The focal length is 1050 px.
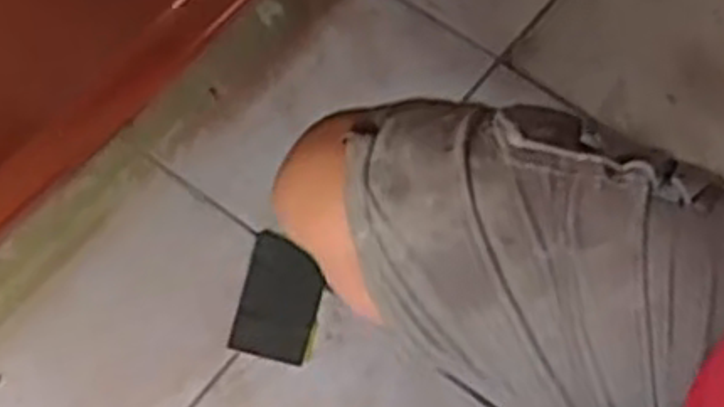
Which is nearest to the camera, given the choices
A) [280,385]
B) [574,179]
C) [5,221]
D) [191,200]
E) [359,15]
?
[5,221]

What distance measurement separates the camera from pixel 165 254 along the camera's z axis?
96.9 centimetres

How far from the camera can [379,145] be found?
0.679 m

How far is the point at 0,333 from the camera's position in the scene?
0.919 m

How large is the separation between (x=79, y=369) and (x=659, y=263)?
521 mm

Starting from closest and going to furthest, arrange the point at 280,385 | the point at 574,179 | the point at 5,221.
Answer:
1. the point at 5,221
2. the point at 574,179
3. the point at 280,385

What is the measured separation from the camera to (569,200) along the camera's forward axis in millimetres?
627

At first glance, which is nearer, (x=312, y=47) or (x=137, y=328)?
(x=137, y=328)

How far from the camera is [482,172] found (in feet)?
2.132

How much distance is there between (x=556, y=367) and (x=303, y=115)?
1.516 ft

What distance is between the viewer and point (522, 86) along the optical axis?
3.469 feet

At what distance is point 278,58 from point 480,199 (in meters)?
0.482

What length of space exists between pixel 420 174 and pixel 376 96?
38.3 centimetres

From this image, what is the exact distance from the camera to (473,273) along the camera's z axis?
63.4 centimetres

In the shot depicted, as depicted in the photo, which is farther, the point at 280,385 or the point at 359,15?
the point at 359,15

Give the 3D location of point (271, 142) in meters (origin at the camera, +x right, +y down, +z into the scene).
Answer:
(-0.086, -0.058, 1.002)

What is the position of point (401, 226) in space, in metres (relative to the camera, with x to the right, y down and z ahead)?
(0.025, 0.014, 0.653)

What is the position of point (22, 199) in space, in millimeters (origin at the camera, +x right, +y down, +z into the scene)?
(-185, -2, 571)

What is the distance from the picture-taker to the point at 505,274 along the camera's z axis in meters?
0.629

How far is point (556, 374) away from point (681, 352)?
7.3cm

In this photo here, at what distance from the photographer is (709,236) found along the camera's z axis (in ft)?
2.000

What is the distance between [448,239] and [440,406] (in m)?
0.286

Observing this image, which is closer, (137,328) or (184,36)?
(184,36)
